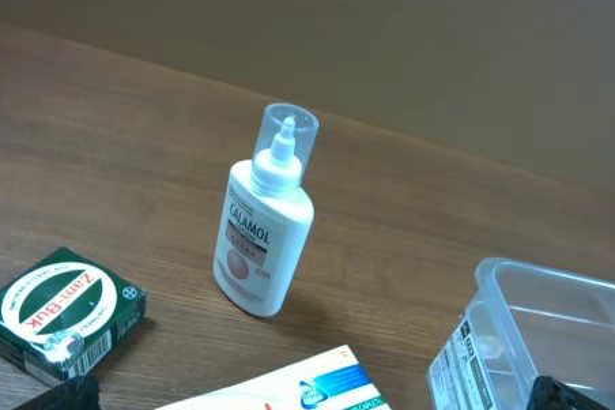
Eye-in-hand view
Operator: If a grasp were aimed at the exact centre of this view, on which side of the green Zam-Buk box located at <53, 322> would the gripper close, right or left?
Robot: right
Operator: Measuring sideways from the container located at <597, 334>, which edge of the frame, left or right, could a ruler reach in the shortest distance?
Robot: right
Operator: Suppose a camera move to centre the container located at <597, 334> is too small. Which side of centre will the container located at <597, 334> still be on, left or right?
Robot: right
